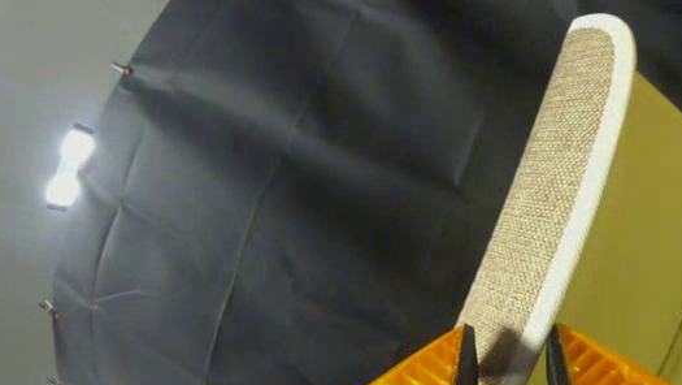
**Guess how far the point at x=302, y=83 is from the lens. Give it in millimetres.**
Approx. 1001mm.

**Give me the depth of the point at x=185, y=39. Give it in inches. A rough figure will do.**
Approx. 44in.

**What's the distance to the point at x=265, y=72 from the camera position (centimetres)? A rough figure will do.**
Approx. 103cm.

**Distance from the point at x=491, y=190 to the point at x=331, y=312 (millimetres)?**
Approx. 458mm.

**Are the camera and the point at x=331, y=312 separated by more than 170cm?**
No.

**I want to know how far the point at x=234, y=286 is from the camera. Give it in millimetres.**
Approx. 965mm.

